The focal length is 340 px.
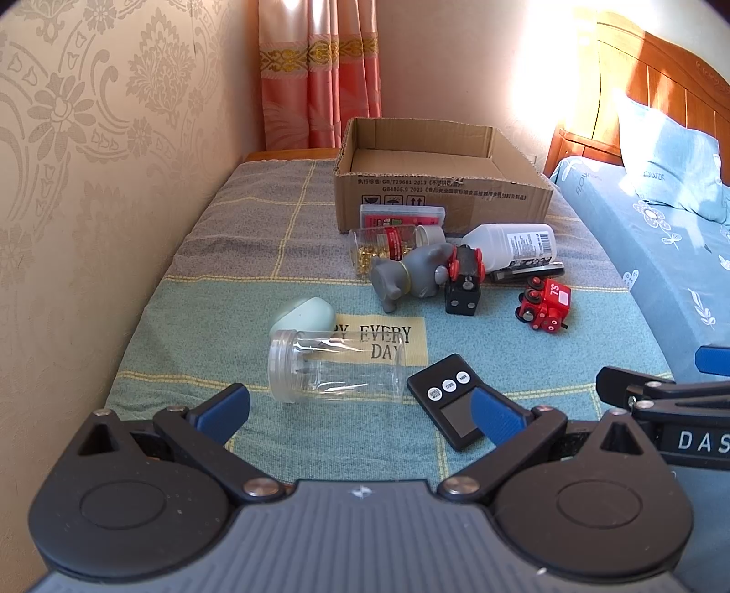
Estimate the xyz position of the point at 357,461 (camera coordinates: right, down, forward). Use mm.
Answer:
(-2, 104, 212)

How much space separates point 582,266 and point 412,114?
97.2 centimetres

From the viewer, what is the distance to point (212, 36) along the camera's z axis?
0.362 metres

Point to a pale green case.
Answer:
(303, 315)

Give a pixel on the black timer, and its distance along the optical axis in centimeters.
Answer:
(450, 402), 23.4 centimeters

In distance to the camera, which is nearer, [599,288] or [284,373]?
[284,373]

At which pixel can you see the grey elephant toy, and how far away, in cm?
(410, 275), 28.9 cm

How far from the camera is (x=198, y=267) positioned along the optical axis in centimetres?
34.6

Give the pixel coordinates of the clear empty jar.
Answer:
(338, 366)

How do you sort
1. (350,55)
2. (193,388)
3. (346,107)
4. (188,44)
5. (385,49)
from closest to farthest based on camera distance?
1. (193,388)
2. (188,44)
3. (350,55)
4. (346,107)
5. (385,49)

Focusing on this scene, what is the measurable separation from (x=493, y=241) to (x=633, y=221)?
28.97 inches

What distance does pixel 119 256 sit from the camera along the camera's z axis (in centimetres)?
27.8

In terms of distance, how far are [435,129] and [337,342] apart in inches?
16.60

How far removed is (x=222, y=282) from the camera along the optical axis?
1.091ft

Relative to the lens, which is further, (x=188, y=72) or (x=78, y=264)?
(x=188, y=72)

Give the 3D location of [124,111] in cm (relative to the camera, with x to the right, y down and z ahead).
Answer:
(-24.0, -19.8, 24.0)

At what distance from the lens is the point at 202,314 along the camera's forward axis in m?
0.303

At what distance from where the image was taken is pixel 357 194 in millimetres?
346

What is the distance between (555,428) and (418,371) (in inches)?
7.34

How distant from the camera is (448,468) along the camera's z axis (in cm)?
20.7

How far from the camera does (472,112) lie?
1.061m
